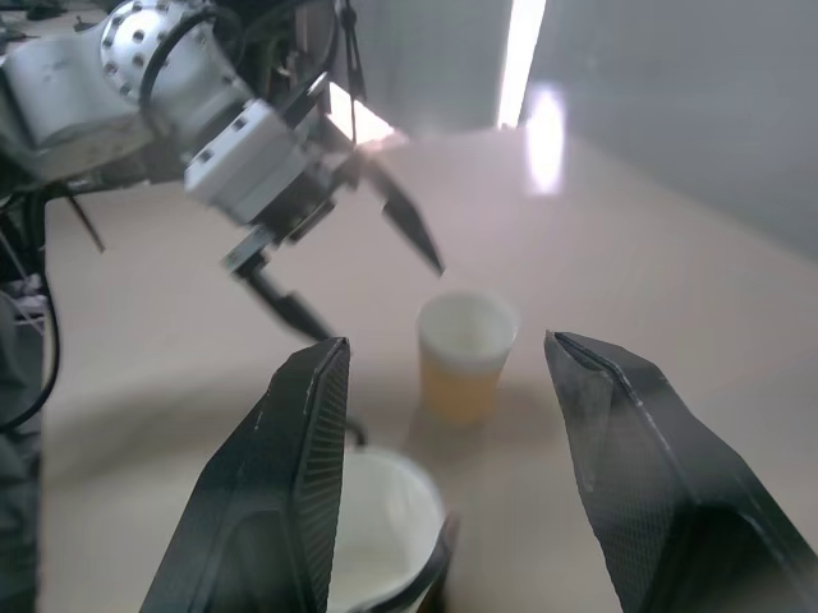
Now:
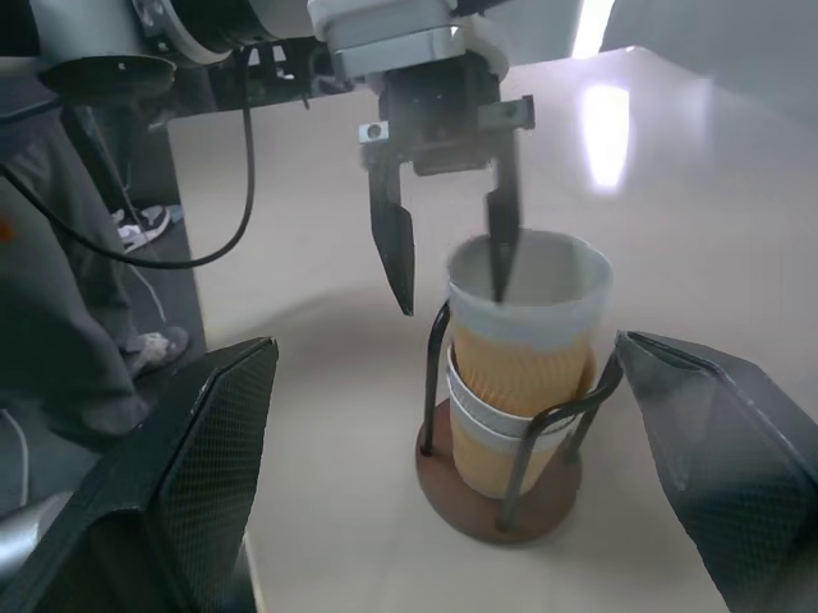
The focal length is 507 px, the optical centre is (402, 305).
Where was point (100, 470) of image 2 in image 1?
on the gripper
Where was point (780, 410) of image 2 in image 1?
on the gripper
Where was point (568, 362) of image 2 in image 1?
moved
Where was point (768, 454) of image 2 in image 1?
on the gripper
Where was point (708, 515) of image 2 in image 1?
on the gripper
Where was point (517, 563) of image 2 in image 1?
out of view
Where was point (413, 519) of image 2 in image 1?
out of view
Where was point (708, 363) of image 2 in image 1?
on the gripper
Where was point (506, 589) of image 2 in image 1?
out of view
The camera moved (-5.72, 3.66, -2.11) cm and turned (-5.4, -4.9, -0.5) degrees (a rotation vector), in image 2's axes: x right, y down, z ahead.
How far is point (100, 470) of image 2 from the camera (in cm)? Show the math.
In image 1: it moves with the camera, so can't triangulate
Estimated depth ≈ 6.2 cm
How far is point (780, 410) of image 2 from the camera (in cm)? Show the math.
In image 1: it moves with the camera, so can't triangulate
Estimated depth ≈ 6.7 cm
